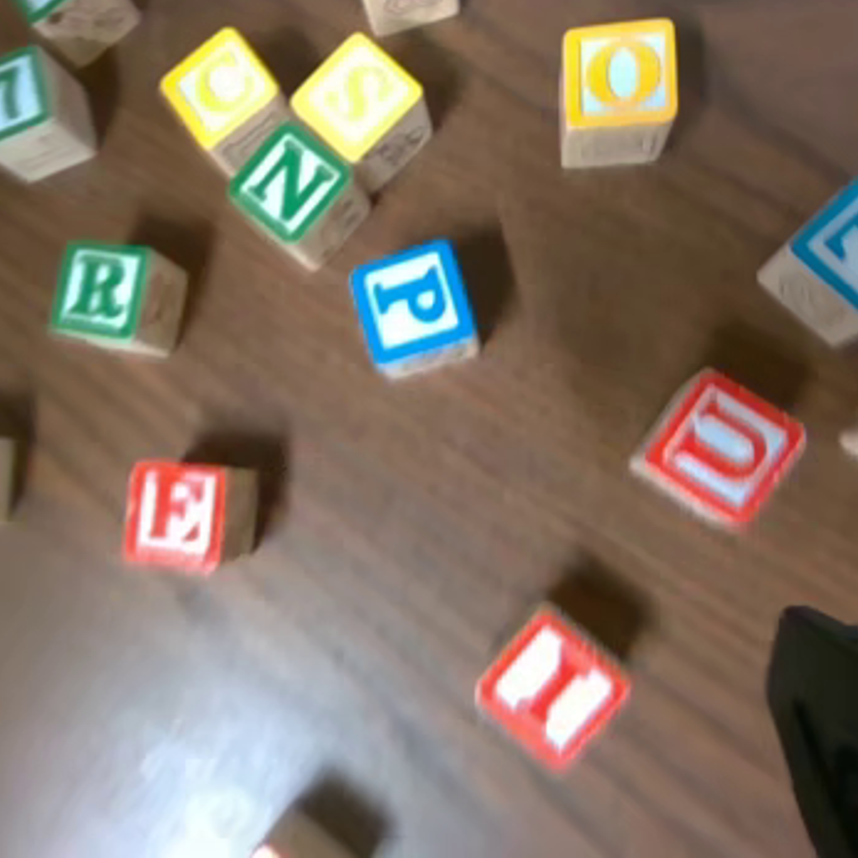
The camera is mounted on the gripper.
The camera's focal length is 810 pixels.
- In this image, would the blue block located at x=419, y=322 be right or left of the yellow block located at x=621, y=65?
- left
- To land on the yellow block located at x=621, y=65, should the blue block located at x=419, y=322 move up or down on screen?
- up
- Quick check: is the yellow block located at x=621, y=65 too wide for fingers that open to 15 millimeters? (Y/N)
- Y
